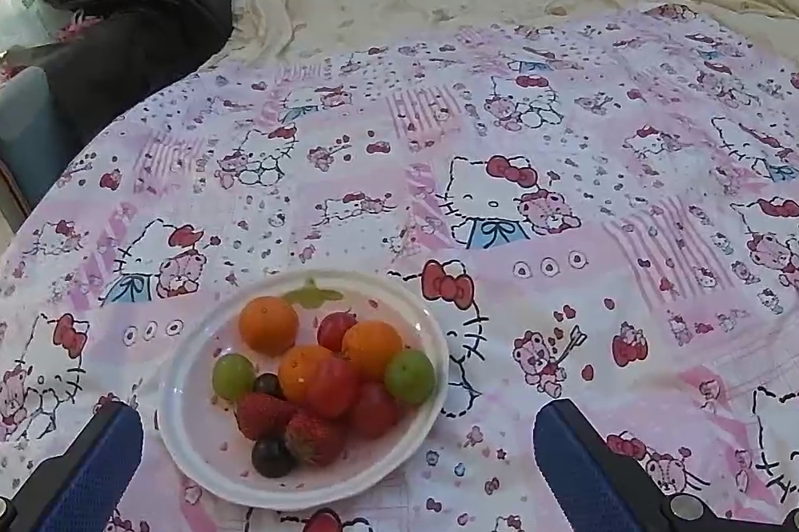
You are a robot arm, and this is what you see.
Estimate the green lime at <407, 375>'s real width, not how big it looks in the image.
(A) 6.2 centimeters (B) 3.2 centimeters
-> (B)
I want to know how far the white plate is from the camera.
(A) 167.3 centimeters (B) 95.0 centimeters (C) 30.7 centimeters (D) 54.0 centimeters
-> (C)
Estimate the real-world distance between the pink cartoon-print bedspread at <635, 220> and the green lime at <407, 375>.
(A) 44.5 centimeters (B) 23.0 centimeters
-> (B)
